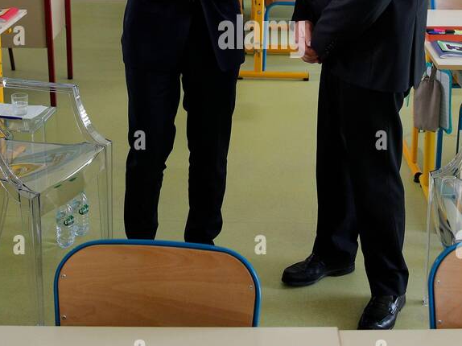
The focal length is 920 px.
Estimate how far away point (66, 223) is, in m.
3.910
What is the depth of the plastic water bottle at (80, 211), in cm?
386.3
